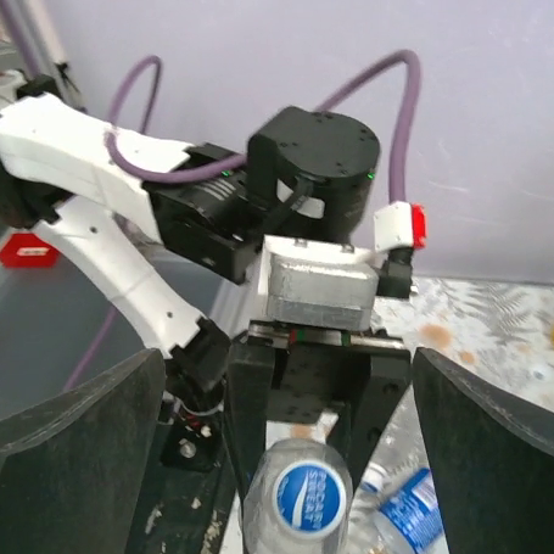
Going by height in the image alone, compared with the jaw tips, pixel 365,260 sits higher.
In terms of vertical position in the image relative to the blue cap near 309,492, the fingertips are further up.
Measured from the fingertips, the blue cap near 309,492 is 6.7 cm away.
